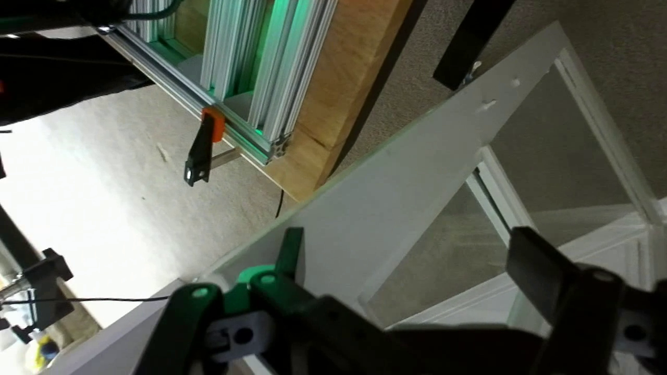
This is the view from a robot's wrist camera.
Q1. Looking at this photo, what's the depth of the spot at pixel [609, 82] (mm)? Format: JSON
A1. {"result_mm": 814}

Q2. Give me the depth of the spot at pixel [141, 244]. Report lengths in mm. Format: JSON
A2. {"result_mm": 2596}

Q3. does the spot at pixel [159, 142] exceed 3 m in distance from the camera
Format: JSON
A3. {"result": false}

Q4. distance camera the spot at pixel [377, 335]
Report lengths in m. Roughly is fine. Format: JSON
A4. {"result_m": 0.09}

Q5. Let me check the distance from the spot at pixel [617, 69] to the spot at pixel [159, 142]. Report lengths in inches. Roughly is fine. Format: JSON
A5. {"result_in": 71}

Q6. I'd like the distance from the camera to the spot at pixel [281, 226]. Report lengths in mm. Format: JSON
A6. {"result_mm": 156}

